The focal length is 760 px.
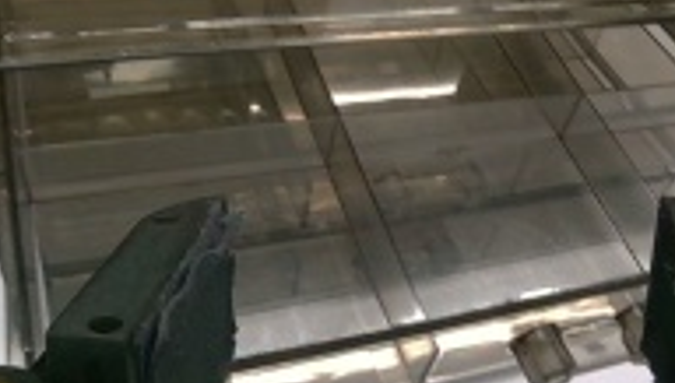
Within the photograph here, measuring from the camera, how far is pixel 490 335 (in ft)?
0.487

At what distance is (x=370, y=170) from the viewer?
21.4 centimetres

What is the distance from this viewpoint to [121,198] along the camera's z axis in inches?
7.66

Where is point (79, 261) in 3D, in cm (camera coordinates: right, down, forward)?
(-6.8, 1.9, 20.4)

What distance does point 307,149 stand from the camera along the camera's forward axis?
20.2 cm

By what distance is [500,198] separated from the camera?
0.788 feet

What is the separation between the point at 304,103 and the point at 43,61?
60 mm

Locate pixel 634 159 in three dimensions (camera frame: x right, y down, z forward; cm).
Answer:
(9.8, -1.0, 24.7)

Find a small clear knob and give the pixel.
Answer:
[543,353]

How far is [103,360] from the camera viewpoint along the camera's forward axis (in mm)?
73

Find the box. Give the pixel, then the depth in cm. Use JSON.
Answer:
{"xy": [349, 121], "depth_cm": 20.0}

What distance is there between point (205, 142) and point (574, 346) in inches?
3.92

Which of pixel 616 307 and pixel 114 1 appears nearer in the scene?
pixel 616 307

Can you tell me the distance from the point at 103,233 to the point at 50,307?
29 millimetres

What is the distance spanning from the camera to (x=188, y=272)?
88 mm

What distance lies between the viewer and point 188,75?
6.94 inches

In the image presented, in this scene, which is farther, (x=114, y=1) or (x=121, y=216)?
(x=114, y=1)

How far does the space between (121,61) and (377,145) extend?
0.073 m

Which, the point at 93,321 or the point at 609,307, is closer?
the point at 93,321
